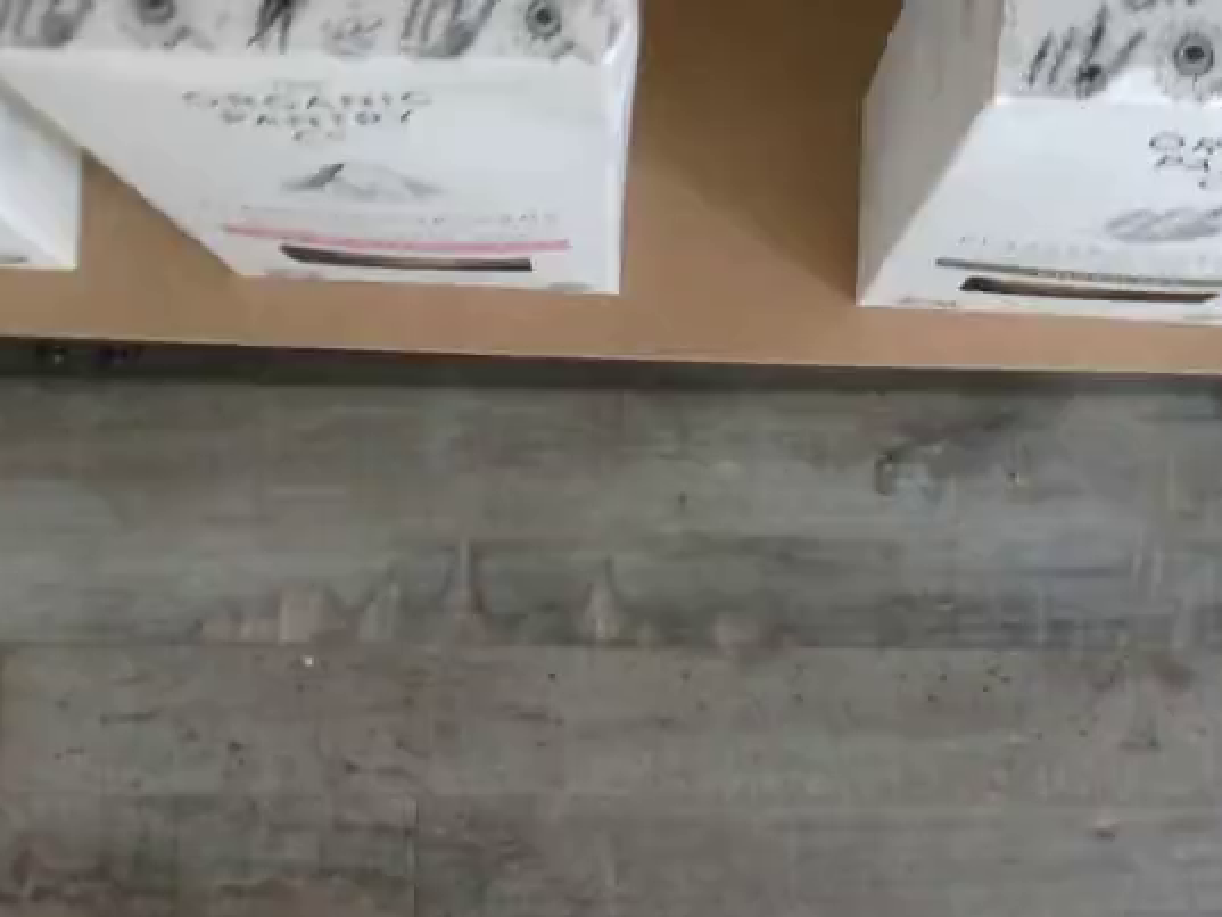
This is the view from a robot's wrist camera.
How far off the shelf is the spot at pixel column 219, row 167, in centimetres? 12 centimeters
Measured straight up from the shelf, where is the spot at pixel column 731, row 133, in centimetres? 0 centimeters
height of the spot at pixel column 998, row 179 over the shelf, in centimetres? 14 centimeters
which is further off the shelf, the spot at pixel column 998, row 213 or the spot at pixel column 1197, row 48 The spot at pixel column 1197, row 48
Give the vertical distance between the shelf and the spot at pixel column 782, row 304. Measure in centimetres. 0 centimeters
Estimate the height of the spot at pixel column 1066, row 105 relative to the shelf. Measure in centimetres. 18 centimeters
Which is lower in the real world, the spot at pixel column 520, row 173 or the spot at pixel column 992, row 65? The spot at pixel column 520, row 173
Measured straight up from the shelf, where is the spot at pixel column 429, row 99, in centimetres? 16 centimeters
